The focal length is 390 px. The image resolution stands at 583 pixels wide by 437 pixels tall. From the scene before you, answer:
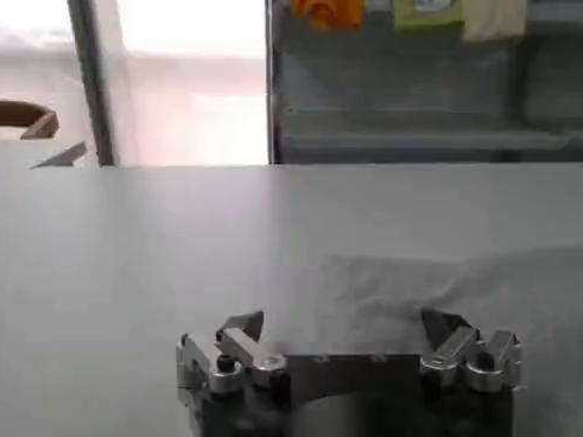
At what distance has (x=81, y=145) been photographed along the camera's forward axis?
0.727m

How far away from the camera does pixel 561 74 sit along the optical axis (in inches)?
47.61

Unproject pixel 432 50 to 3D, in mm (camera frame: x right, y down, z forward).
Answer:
(514, -611, 1393)

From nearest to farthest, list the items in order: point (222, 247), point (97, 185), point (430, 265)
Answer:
point (430, 265)
point (222, 247)
point (97, 185)

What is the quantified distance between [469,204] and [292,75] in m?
1.092

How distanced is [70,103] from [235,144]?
0.673 meters

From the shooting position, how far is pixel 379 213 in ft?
1.377

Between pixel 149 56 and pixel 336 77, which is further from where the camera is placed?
pixel 149 56

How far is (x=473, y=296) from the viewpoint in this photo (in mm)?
270

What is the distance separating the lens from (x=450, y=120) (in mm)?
1354

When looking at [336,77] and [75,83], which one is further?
[75,83]

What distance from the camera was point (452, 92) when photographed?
1.454 meters

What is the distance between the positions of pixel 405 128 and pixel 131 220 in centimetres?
101.7

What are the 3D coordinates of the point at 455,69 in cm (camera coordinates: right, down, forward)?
(61.2, -55.6, 142.3)

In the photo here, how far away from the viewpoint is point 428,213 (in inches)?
16.54

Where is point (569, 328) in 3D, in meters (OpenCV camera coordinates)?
(0.177, 0.070, 0.235)

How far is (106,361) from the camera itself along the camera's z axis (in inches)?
8.72

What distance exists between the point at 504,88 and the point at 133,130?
1495 millimetres

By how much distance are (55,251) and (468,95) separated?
1.508 meters

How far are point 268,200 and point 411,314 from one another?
0.247 metres

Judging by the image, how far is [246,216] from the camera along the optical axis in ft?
1.349

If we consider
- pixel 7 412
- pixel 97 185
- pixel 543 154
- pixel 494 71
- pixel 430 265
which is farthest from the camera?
pixel 494 71

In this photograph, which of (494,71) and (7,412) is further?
(494,71)
